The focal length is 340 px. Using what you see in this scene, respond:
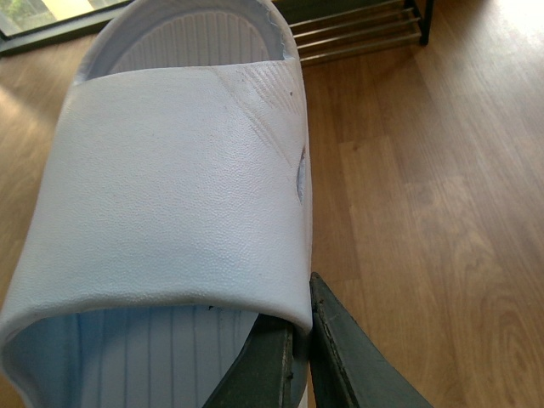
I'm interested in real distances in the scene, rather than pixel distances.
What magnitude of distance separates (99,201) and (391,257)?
0.535m

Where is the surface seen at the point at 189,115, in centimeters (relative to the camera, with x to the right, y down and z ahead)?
(-2.1, -2.4, 8.6)

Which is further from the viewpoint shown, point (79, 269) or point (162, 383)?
point (162, 383)

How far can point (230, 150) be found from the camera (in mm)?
83

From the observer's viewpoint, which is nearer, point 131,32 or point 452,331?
point 131,32

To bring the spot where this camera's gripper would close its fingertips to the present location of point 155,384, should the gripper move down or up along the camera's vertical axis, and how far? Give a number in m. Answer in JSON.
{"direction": "down", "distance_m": 0.036}

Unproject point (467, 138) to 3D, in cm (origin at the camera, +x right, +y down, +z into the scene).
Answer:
(36.0, -12.9, 62.1)

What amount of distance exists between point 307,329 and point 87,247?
0.051 m

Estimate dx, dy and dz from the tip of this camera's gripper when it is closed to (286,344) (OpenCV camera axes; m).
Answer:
(-0.005, 0.005, -0.033)

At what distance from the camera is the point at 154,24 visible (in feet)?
0.388

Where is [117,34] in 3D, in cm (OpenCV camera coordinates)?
(-5.3, -5.9, 11.4)

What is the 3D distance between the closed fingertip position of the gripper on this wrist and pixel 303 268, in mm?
19

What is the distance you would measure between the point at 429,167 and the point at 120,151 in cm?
62.3

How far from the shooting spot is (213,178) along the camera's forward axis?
7.9 cm

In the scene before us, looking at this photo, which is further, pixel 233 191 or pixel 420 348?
pixel 420 348

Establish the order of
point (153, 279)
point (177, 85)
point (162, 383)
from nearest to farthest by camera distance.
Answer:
point (153, 279) → point (177, 85) → point (162, 383)

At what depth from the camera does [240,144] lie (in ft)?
0.276

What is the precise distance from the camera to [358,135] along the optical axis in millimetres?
688

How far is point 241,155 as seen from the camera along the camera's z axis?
83mm

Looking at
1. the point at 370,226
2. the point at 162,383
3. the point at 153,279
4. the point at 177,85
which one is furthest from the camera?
the point at 370,226

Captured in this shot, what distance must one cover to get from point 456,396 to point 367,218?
0.943ft

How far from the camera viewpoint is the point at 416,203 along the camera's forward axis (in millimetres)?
586

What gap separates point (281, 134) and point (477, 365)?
0.503 meters

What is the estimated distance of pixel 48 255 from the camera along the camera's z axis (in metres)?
0.074

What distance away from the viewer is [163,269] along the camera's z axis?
0.068 meters

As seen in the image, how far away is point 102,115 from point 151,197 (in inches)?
1.31

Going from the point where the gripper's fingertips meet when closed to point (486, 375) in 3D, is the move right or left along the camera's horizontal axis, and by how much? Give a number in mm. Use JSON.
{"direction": "right", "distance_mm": 273}
